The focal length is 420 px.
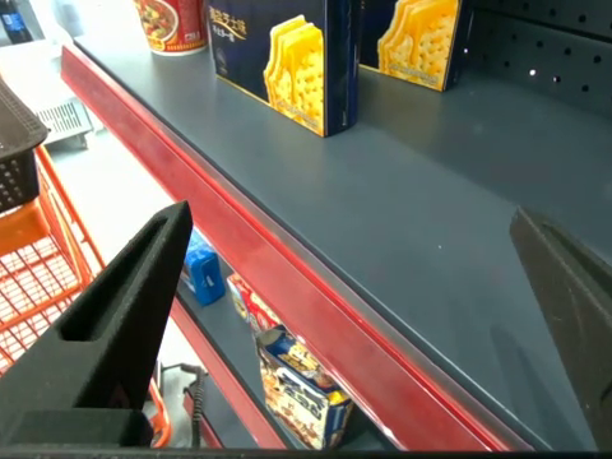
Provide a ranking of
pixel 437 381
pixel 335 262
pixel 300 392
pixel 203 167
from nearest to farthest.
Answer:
1. pixel 437 381
2. pixel 335 262
3. pixel 203 167
4. pixel 300 392

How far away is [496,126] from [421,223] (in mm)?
141

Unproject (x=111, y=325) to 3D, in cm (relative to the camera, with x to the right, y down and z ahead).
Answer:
(-3.6, 1.8, 8.1)

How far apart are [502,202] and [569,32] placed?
19.3 centimetres

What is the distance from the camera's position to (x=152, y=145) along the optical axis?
359 mm

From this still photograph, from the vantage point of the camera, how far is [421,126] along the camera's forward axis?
0.34 metres

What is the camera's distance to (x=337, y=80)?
0.30 m

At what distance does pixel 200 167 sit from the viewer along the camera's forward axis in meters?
0.31

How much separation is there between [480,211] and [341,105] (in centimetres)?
13.0

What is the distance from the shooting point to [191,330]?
26.12 inches

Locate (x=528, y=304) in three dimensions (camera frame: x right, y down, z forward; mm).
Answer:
(115, 38, 210)

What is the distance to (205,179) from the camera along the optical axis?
30.3cm

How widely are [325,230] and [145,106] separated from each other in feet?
0.74

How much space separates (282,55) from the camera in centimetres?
31.6

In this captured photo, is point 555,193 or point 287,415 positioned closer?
point 555,193

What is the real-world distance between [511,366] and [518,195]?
130 millimetres

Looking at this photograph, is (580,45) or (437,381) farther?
(580,45)

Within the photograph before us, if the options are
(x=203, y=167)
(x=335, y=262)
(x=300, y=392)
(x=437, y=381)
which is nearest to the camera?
(x=437, y=381)

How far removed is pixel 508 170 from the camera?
0.960 feet

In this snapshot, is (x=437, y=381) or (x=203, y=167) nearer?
(x=437, y=381)

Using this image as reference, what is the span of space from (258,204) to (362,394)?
0.13 m

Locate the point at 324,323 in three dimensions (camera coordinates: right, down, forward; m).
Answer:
(0.011, 0.053, 0.239)

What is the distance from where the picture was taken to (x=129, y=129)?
389mm
